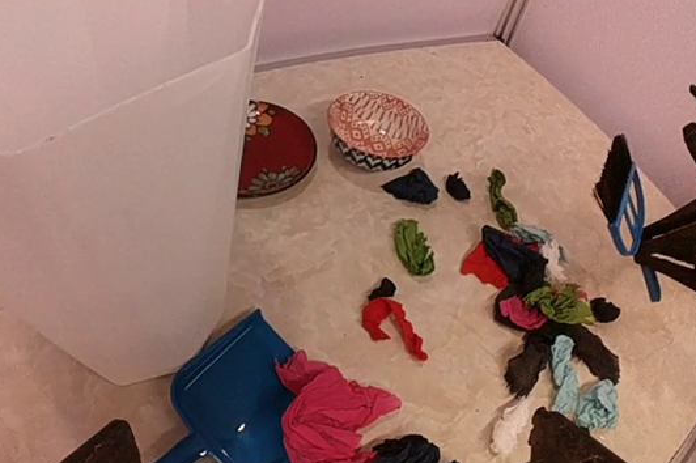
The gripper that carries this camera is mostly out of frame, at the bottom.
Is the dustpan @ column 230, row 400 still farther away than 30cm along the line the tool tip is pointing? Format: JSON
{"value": false}

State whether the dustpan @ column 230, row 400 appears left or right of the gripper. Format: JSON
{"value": "left"}

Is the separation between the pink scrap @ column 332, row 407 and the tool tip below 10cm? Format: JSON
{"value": false}

